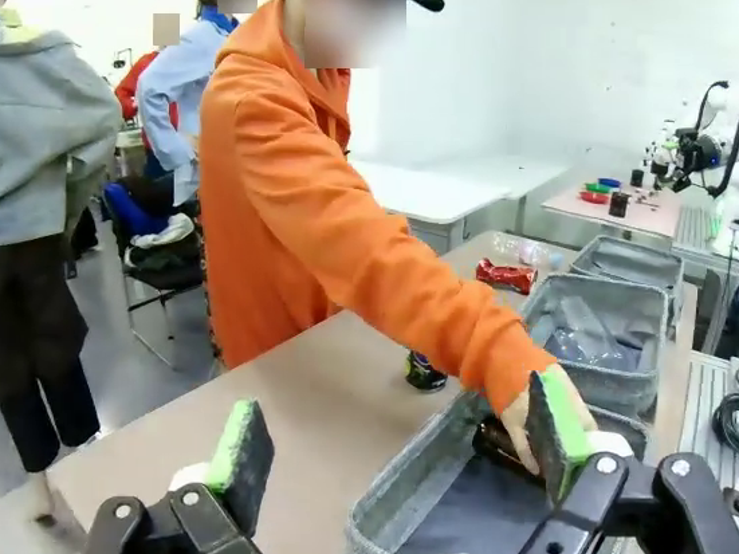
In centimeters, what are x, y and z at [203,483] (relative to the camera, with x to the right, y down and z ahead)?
(-3.8, 4.7, 10.0)

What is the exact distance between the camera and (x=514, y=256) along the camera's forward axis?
3.779 ft

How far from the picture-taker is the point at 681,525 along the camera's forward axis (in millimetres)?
72

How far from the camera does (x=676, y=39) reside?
2.631 m

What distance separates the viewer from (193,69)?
1.308 m

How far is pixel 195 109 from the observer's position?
4.464ft

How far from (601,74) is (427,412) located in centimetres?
337.7

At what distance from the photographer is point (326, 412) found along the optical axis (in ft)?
2.018

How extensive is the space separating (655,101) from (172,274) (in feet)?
10.785

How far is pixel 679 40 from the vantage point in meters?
2.622

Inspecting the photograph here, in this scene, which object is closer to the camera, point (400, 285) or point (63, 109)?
point (400, 285)

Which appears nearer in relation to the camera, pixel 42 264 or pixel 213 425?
pixel 213 425

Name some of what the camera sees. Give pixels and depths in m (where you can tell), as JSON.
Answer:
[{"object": "black can", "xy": [423, 373]}, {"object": "dented red can", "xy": [504, 278], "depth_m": 0.962}]

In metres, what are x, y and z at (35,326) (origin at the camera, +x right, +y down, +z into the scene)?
(-0.873, 0.132, 1.059)

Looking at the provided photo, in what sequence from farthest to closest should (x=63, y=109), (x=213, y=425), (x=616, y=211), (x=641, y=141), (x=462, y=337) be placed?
1. (x=641, y=141)
2. (x=616, y=211)
3. (x=63, y=109)
4. (x=213, y=425)
5. (x=462, y=337)

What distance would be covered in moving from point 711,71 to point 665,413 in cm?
320.2

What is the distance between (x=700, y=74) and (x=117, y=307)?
4111 mm

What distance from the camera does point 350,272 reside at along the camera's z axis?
547mm
